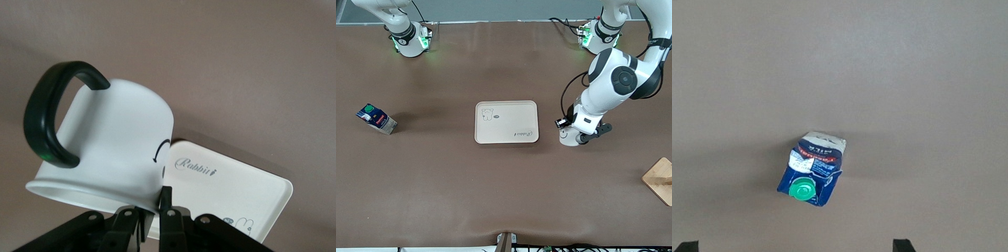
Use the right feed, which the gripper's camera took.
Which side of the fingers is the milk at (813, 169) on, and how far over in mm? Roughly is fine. right by 8 mm
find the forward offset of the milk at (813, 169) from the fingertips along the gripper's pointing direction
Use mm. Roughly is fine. approx. 266 mm
